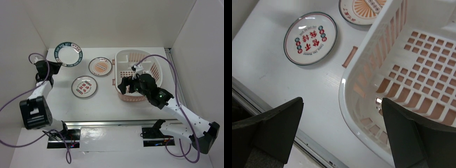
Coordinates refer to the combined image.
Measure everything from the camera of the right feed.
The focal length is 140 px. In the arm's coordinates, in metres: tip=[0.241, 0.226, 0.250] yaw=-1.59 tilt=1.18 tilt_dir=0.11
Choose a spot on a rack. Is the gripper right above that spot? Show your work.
Rack: pixel (368, 41)
Where the gripper would land: (369, 113)
Gap right in the picture ~ 0.023 m
Gap up in the picture ~ 0.109 m
Picture right, in the arm's axes = (cos(yaw), sin(yaw)) = (cos(-1.59), sin(-1.59)) = (-0.019, -1.000)
Picture up, in the arm's axes = (-sin(yaw), cos(yaw)) = (1.000, -0.019)
Move = gap right * picture right + gap up * picture up = 0.023 * (-0.019, -1.000) + 0.109 * (1.000, -0.019) = (0.109, -0.025) m
New position = tip + move = (0.241, 0.226) + (0.109, -0.025) = (0.350, 0.201) m
Distance to move = sqrt(0.109**2 + (-0.025)**2) = 0.112 m
Lined up (within 0.02 m)? 0.112 >= 0.02, so no
